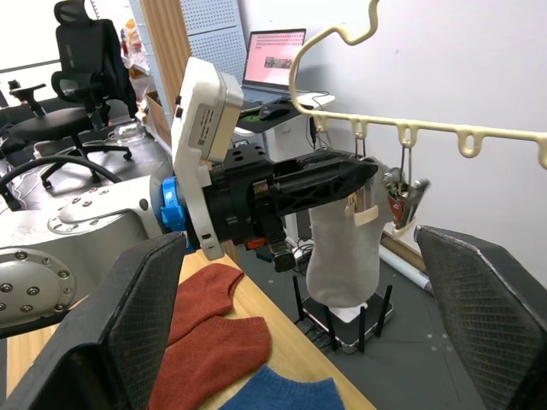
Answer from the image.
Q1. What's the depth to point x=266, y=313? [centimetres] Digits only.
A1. 40.5

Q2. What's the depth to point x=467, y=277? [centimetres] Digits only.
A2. 8.0

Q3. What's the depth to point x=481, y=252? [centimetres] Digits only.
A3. 7.7

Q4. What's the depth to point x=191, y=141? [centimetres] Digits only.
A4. 17.2

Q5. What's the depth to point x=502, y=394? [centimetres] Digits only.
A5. 6.7

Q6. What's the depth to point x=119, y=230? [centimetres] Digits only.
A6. 19.0

